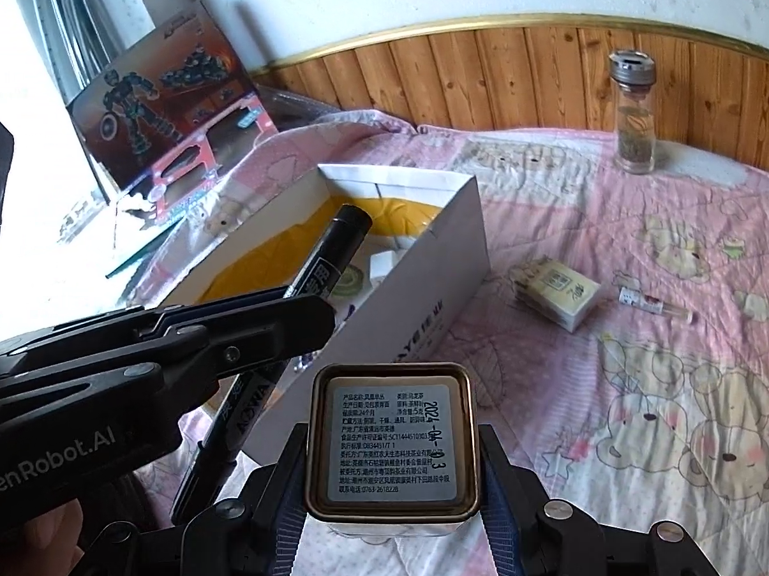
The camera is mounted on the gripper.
To grasp the small square tin, the gripper must open about 4.7 centimetres.
From where the picture was taken, the thin vial is about 32.6 centimetres away.
Of the small square tin and the toy box, the one sitting further away is the toy box.
